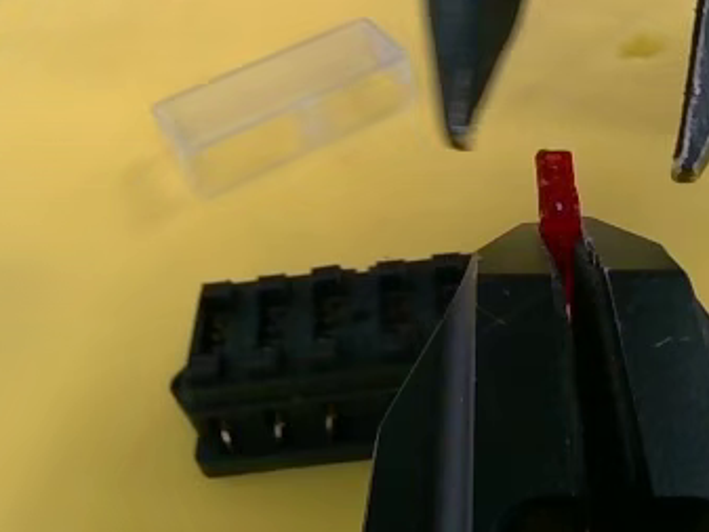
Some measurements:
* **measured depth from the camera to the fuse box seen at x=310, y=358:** 208 mm
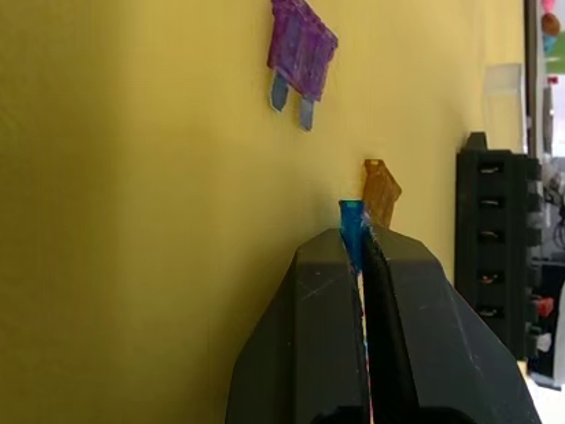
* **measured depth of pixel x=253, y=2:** 82 mm
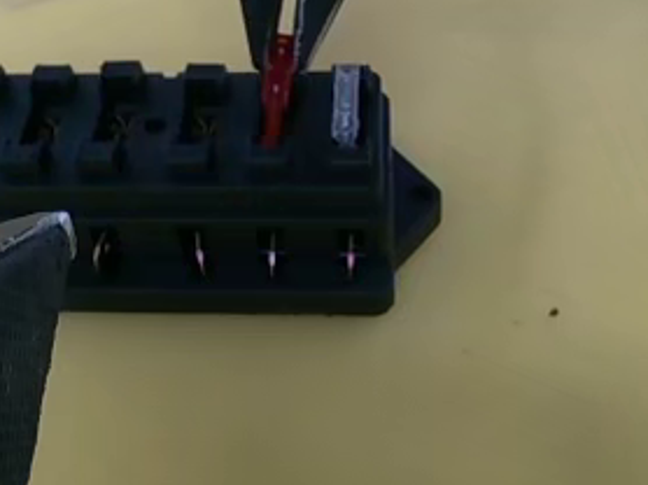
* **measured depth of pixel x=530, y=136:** 208 mm
